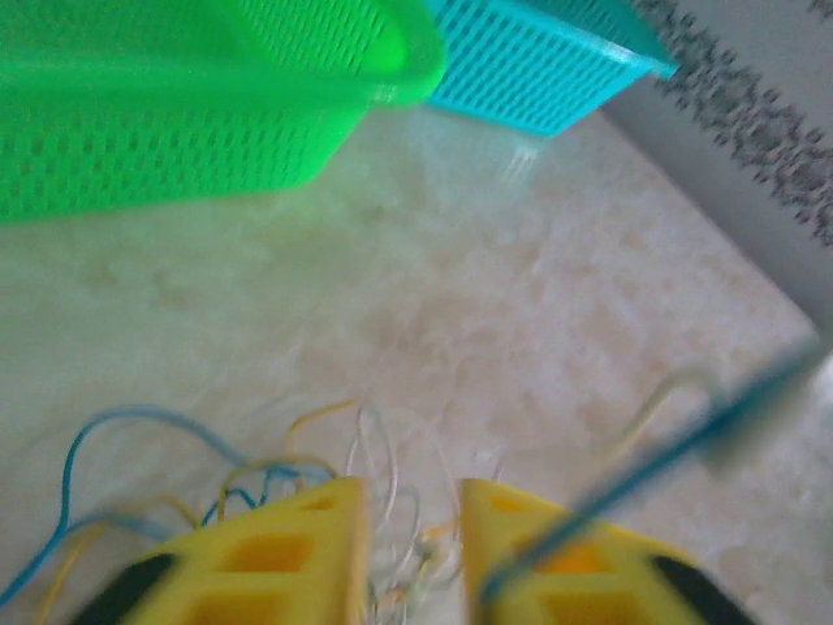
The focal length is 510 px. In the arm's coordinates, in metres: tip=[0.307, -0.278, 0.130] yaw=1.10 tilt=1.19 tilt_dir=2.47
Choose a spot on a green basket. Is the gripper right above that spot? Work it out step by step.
Green basket: at (151, 100)
Where the gripper would land: (259, 606)
Error right in the picture ≈ -0.078 m
Error up in the picture ≈ 0.109 m
Picture right, in the arm's axes = (cos(yaw), sin(yaw)) = (cos(1.10), sin(1.10)) = (0.454, 0.891)
Picture up, in the arm's axes = (-sin(yaw), cos(yaw)) = (-0.891, 0.454)
Move = error right × picture right + error up × picture up = -0.078 × (0.454, 0.891) + 0.109 × (-0.891, 0.454) = (-0.133, -0.020) m
Goal = tip + move = (0.307, -0.278) + (-0.133, -0.020) = (0.174, -0.298) m
Distance to move = √((-0.133)² + (-0.020)²) = 0.134 m
Lined up (within 0.02 m)? 0.134 ≥ 0.02, so no
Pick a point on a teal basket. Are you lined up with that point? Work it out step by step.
Teal basket: at (534, 64)
Where the gripper would land: (259, 606)
Error right in the picture ≈ 0.107 m
Error up in the picture ≈ 0.335 m
Picture right, in the arm's axes = (cos(yaw), sin(yaw)) = (cos(1.10), sin(1.10)) = (0.454, 0.891)
Picture up, in the arm's axes = (-sin(yaw), cos(yaw)) = (-0.891, 0.454)
Move = error right × picture right + error up × picture up = 0.107 × (0.454, 0.891) + 0.335 × (-0.891, 0.454) = (-0.250, 0.247) m
Goal = tip + move = (0.307, -0.278) + (-0.250, 0.247) = (0.057, -0.031) m
Distance to move = √((-0.250)² + 0.247²) = 0.351 m
Lined up (within 0.02 m)? 0.351 ≥ 0.02, so no
